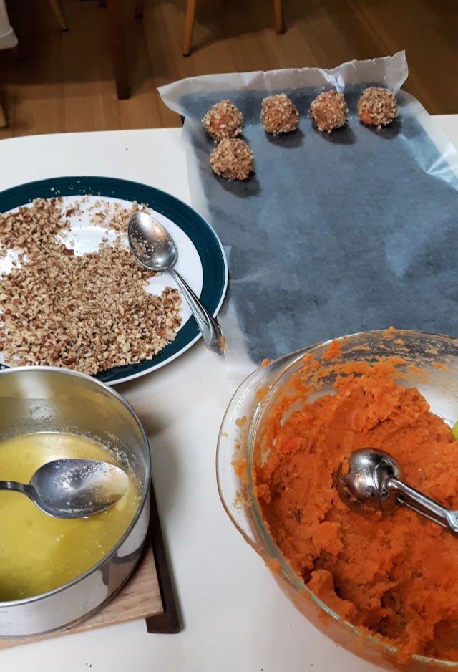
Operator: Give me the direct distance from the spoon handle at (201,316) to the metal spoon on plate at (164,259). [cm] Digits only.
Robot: 7.6
